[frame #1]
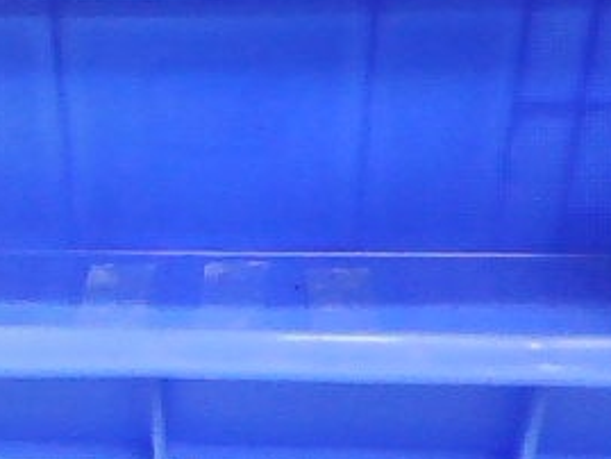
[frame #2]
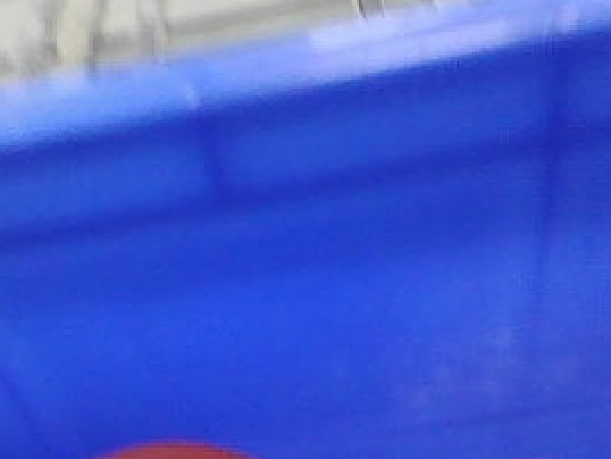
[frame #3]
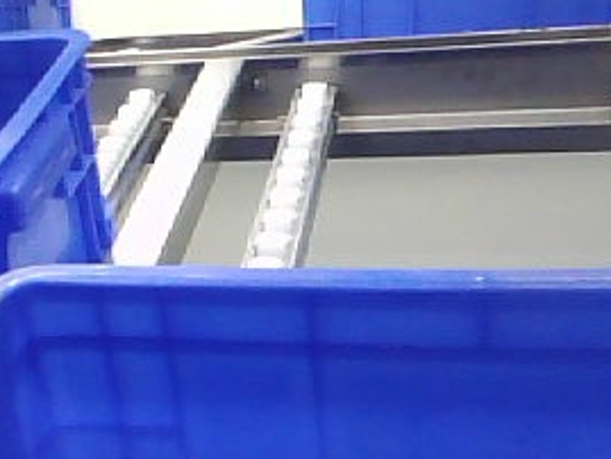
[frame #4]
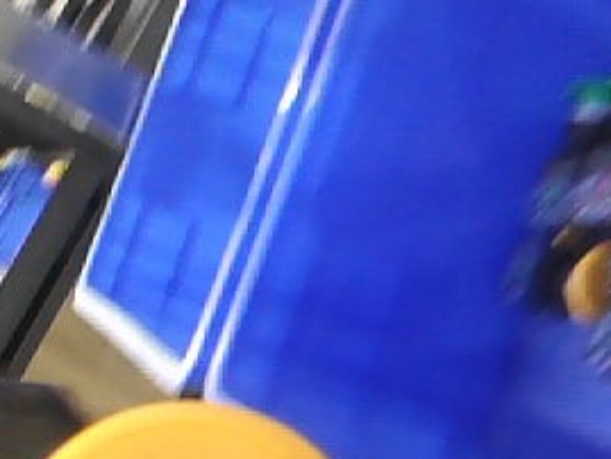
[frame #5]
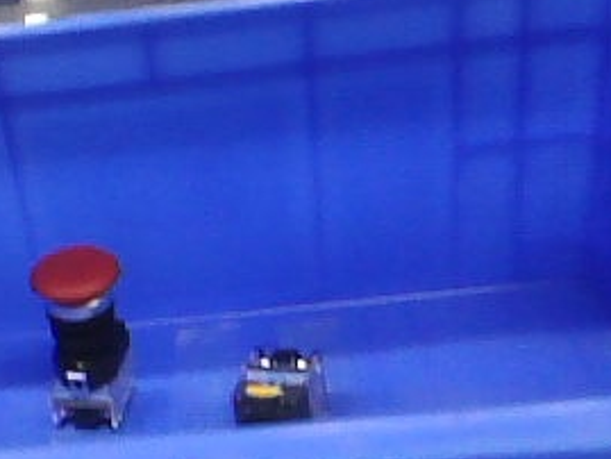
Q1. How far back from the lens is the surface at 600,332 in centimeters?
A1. In camera coordinates, the surface at 600,332 has a depth of 51.0 cm.

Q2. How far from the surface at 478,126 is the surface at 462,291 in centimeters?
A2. A string stretched from the surface at 462,291 to the surface at 478,126 would measure 8.4 cm.

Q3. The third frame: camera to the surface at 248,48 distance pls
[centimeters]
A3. From where the picture was taken, the surface at 248,48 is about 107.6 cm away.

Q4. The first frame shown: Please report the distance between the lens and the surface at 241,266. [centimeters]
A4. The distance between the camera and the surface at 241,266 comes out to 51.9 cm.

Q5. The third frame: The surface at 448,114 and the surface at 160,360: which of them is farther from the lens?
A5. Comparing the surface at 448,114 with the surface at 160,360, the object at greater depth is the surface at 448,114.

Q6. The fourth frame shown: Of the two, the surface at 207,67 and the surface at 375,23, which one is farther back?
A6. As for the surface at 207,67 and the surface at 375,23, the farther away is the surface at 207,67.

